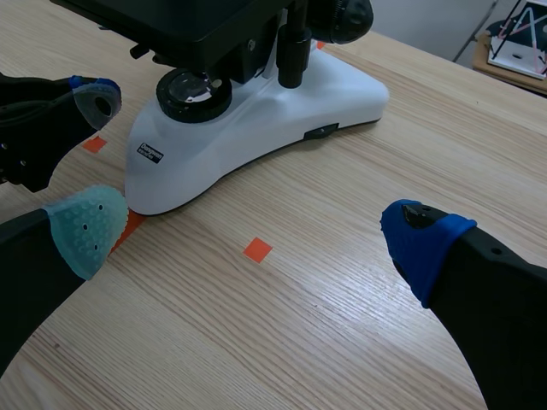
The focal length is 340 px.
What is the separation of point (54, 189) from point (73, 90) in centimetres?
15.8

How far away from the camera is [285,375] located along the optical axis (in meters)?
0.252

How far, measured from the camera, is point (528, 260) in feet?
1.022

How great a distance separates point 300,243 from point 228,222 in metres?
0.070

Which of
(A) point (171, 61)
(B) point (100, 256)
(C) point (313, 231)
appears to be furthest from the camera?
(C) point (313, 231)

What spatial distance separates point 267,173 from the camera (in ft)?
1.141

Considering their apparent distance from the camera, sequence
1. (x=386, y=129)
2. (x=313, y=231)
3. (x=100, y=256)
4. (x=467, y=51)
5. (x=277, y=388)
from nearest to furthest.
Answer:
(x=100, y=256) < (x=277, y=388) < (x=313, y=231) < (x=386, y=129) < (x=467, y=51)

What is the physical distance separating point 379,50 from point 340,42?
0.716 ft

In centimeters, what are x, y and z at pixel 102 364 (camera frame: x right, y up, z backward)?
(-13.3, -12.2, -24.9)

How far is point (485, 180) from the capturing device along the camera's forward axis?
357mm

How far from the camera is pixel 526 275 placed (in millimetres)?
64

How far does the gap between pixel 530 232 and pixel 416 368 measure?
186mm

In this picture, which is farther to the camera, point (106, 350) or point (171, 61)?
point (106, 350)

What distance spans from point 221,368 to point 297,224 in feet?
0.456

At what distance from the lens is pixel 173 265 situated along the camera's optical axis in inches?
11.49

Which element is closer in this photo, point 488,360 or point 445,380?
point 488,360

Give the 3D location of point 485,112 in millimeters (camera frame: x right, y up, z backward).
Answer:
(257, 113, -412)

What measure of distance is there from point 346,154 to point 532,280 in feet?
1.024

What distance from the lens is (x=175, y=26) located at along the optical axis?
0.165 metres

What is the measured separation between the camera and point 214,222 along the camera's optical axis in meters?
0.315

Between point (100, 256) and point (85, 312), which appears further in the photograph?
point (85, 312)

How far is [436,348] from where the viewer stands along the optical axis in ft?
0.877

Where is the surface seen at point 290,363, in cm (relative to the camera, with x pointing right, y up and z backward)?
(0.9, -12.4, -25.7)
